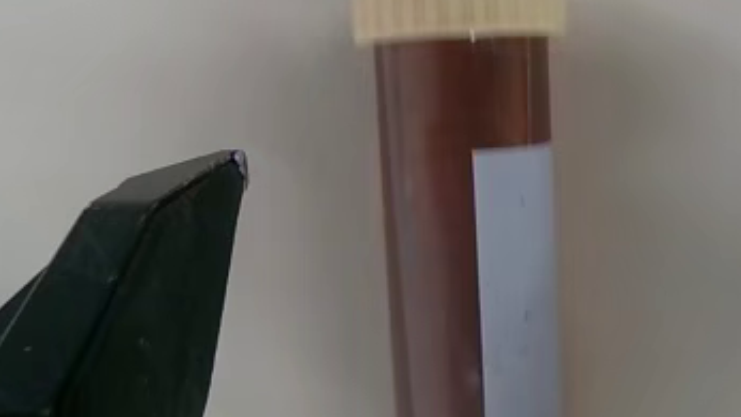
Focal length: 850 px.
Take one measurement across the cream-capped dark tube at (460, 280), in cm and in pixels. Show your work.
True size ≈ 2.6 cm
Edges: (389, 280), (556, 280)
Size in pixels = 556 - 389 = 167 px
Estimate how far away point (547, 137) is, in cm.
12.8
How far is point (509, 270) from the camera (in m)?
0.124
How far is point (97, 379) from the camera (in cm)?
6.4
